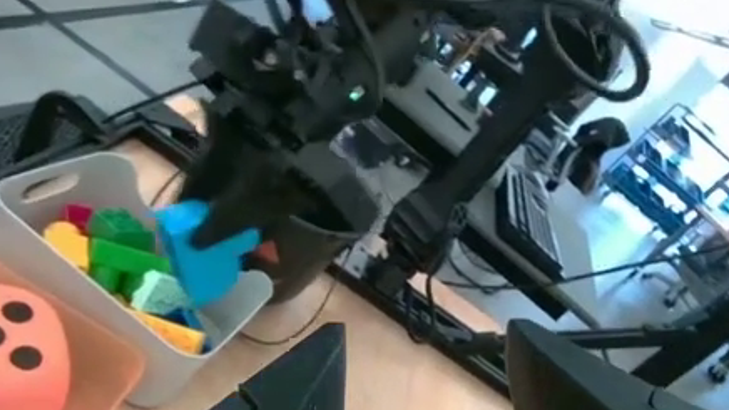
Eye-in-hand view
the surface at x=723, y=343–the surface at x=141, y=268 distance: 67 centimetres.
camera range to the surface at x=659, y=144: 479 centimetres.
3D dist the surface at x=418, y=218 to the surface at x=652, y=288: 531 centimetres.
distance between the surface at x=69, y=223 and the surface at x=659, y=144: 523 centimetres.
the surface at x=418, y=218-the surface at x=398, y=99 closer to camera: The surface at x=418, y=218.
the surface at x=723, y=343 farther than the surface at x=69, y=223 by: 21 centimetres.
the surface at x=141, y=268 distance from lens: 43 centimetres.
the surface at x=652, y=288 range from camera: 516 centimetres.
